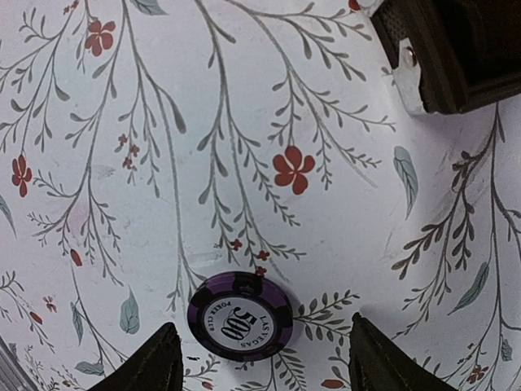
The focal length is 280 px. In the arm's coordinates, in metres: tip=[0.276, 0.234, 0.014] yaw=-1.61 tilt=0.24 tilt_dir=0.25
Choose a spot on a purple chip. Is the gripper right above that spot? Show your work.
Purple chip: at (238, 315)
Where the gripper would land: (265, 334)
Error right in the picture: about -0.009 m
Error up in the picture: about 0.009 m
Picture right, in the arm's axes = (cos(yaw), sin(yaw)) = (cos(-1.61), sin(-1.61)) = (-0.039, -0.999)
Picture up, in the arm's axes = (-sin(yaw), cos(yaw)) = (0.999, -0.039)
Move = error right * picture right + error up * picture up = -0.009 * (-0.039, -0.999) + 0.009 * (0.999, -0.039) = (0.009, 0.009) m
Goal = tip + move = (0.276, 0.234) + (0.009, 0.009) = (0.285, 0.243) m
Length of the move = sqrt(0.009^2 + 0.009^2) = 0.013 m
Lined up (within 0.02 m)? 0.013 < 0.02, so yes
